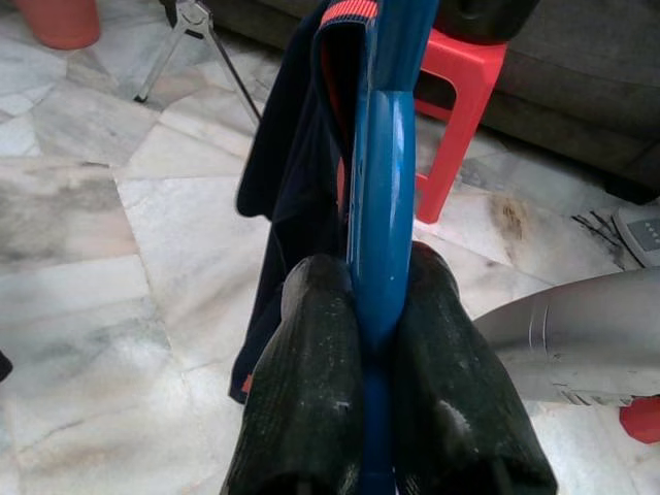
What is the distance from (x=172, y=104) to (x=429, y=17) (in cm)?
136.2

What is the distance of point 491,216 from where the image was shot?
3.759ft

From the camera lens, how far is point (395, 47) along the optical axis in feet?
0.216

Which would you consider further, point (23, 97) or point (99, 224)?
point (23, 97)

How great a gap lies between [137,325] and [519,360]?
0.767 meters

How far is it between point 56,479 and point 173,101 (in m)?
1.014

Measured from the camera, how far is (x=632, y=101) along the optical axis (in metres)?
1.030

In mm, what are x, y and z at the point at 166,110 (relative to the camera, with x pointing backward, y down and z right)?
(-1248, -407, -498)

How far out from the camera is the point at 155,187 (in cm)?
107.5

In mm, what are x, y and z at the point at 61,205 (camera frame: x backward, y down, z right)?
(-1006, -99, -657)

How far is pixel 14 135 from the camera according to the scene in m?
1.112

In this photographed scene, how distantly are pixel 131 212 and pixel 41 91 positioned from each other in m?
0.562

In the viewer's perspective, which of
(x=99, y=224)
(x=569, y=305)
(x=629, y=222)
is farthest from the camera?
(x=629, y=222)

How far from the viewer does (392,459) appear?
0.067 m

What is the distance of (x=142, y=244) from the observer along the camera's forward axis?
97.2 centimetres

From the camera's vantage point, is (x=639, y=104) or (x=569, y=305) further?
(x=639, y=104)

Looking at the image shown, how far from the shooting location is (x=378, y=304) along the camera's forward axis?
0.070 meters

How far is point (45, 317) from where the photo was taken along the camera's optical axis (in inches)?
33.55

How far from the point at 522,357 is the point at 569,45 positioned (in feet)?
3.097

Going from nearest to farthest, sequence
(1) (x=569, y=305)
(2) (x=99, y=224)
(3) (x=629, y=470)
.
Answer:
(1) (x=569, y=305), (3) (x=629, y=470), (2) (x=99, y=224)

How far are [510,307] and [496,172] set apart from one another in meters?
1.003

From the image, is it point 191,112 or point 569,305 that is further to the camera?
point 191,112

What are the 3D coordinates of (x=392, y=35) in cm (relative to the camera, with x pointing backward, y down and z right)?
(-6.5, -3.3, 0.9)
